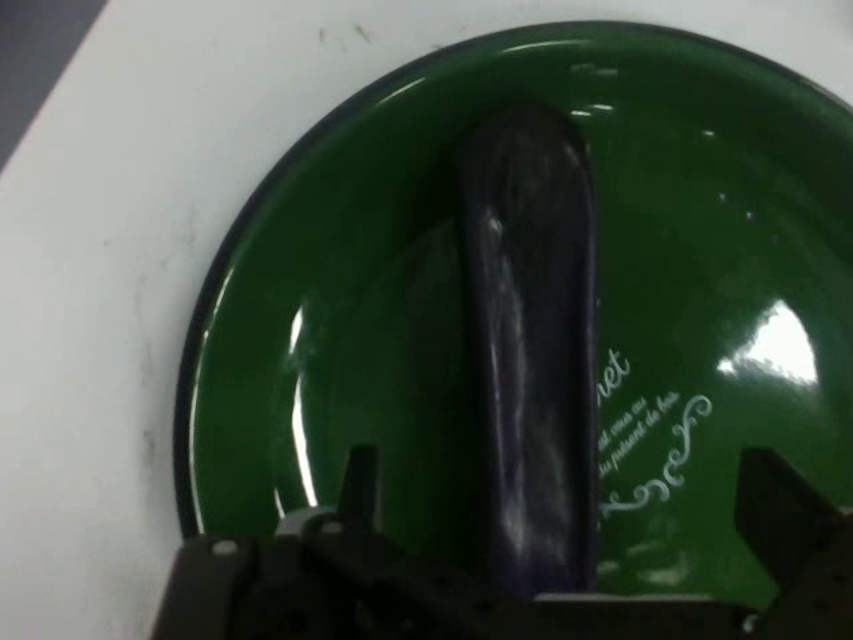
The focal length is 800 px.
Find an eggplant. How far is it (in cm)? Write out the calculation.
Pixel: (532, 347)
Edge pixels: (476, 353), (593, 344)
Size in pixels = √((593 − 476)² + (353 − 344)²) = 117 px
True size ≈ 3.1 cm
Depth = focal length × true size ÷ size in pixels = 800 × 3.1 ÷ 117 = 21.2 cm
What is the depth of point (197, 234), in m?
0.26
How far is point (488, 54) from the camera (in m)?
0.24
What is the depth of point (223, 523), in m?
0.22
